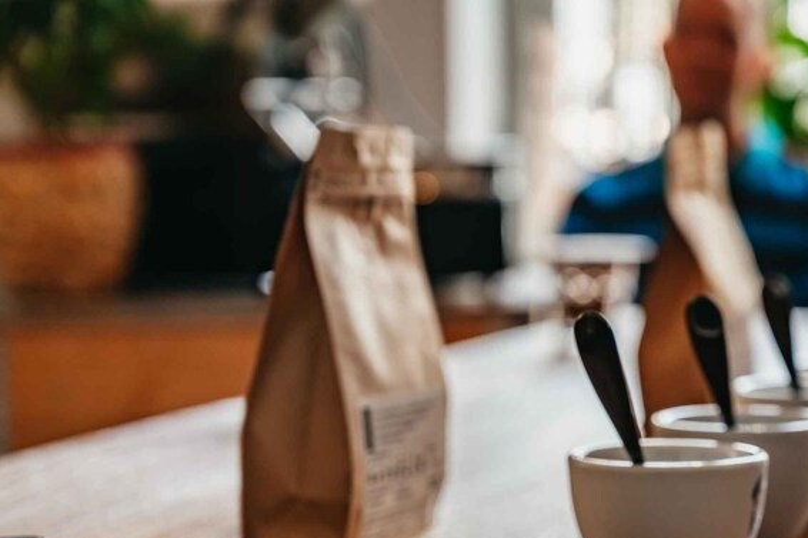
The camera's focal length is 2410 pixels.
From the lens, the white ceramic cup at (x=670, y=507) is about 1.154 m away.
